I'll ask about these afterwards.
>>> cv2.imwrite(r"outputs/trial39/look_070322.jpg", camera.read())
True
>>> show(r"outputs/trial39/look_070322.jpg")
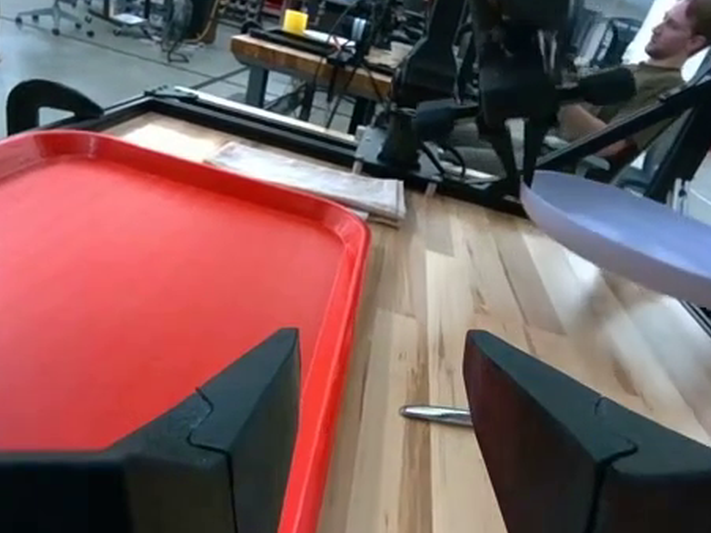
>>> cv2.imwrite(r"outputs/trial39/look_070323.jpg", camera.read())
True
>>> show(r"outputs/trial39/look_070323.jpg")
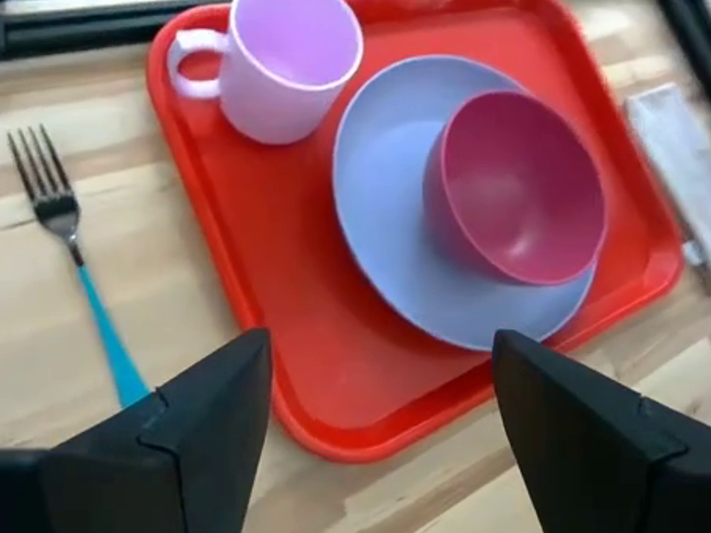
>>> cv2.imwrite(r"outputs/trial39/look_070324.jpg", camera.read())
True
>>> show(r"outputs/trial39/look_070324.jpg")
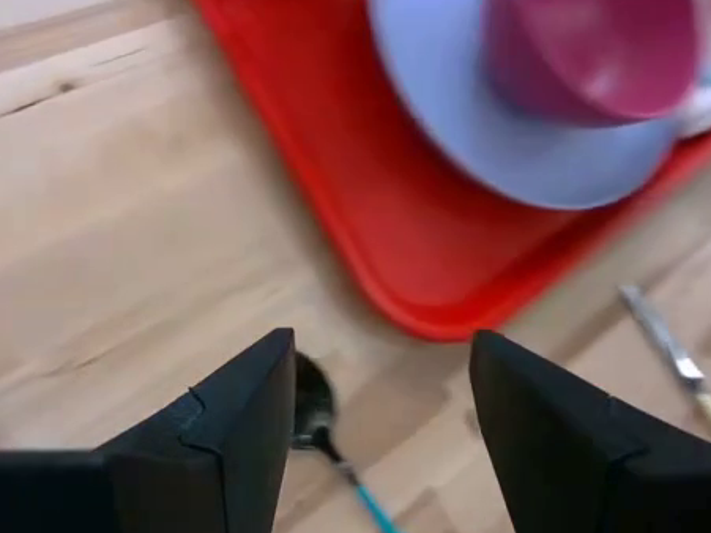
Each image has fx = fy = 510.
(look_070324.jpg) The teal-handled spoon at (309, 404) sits 28cm from the camera.
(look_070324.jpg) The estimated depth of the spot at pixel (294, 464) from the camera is 28cm.
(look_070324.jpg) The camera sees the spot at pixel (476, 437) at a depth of 33cm.
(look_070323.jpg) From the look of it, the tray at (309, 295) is 38cm from the camera.
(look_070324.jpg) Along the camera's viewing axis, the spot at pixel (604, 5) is 36cm out.
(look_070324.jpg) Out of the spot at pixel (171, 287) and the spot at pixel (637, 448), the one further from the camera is the spot at pixel (171, 287).
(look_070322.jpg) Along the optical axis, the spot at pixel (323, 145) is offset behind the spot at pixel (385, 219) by 15cm.
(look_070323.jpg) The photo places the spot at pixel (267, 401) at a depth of 10cm.
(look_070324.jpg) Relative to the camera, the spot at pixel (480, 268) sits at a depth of 34cm.
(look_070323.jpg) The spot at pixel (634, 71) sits 60cm from the camera.
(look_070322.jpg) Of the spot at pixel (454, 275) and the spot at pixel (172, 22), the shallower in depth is the spot at pixel (454, 275).
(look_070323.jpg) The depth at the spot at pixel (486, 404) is 42cm.
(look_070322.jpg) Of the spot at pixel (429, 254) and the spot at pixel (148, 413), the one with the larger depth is the spot at pixel (429, 254).
